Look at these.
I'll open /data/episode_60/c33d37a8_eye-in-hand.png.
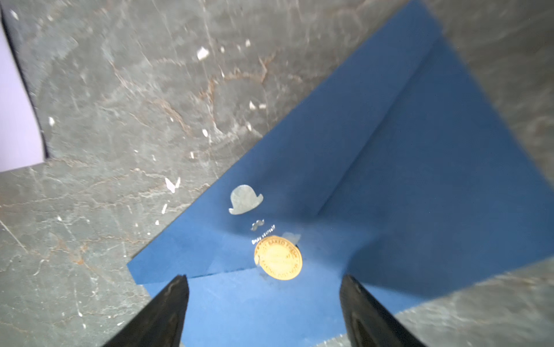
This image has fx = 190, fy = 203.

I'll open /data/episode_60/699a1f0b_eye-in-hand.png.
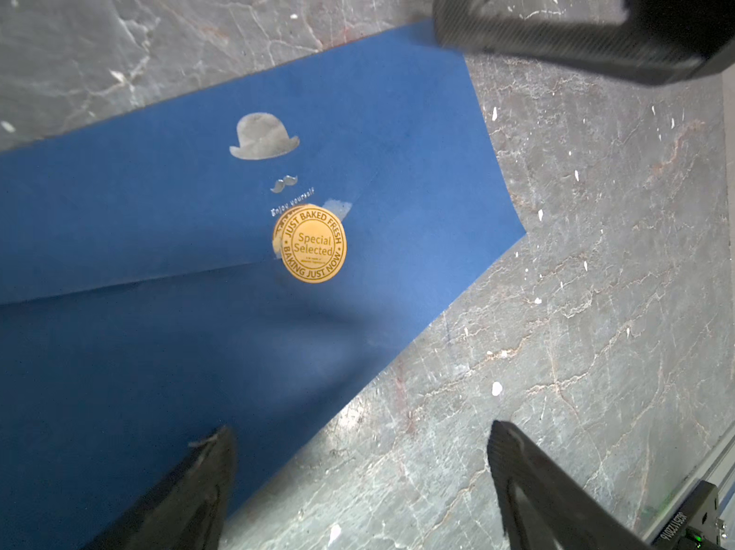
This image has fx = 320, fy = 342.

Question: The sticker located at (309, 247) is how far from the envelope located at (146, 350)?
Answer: 2.2 inches.

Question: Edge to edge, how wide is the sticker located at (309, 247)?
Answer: 0.9 inches.

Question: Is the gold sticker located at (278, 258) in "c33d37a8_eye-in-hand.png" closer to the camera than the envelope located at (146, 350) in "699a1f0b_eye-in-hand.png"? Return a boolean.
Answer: False

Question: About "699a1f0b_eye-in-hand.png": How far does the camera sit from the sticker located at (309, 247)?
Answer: 4.4 inches.

